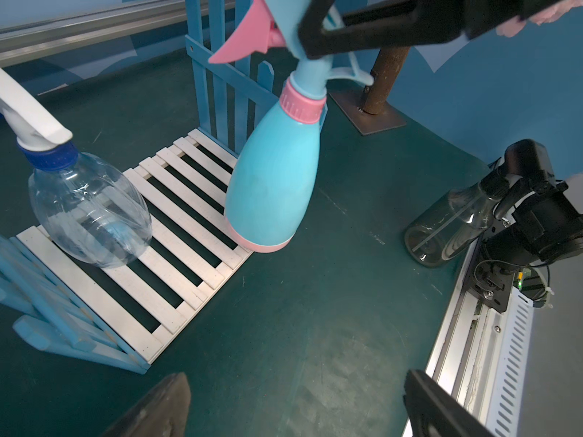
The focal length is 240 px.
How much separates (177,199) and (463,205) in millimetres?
388

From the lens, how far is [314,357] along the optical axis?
0.284 meters

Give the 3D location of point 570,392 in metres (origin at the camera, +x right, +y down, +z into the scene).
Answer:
(0.396, 0.230, 0.322)

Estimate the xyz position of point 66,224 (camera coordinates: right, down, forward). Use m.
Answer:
(-0.187, 0.005, 0.209)

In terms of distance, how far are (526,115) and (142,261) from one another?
723 millimetres

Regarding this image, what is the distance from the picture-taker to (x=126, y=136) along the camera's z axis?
15.19 inches

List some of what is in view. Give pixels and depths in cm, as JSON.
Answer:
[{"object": "teal bottle", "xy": [269, 189], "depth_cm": 20.1}, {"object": "brown stand", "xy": [382, 86], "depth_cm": 49.8}]

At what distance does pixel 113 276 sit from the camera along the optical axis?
0.901 ft

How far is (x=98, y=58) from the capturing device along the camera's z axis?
17.84 inches

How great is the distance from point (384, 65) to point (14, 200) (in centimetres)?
58.7

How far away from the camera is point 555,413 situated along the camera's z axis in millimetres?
303

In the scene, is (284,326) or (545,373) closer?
(284,326)

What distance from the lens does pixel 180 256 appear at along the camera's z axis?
0.994 feet

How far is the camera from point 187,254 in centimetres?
30.6

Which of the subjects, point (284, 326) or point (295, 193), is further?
point (284, 326)

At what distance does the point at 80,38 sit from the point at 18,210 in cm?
28.0

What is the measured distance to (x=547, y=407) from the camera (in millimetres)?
306

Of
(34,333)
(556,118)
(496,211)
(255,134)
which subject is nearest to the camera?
(34,333)
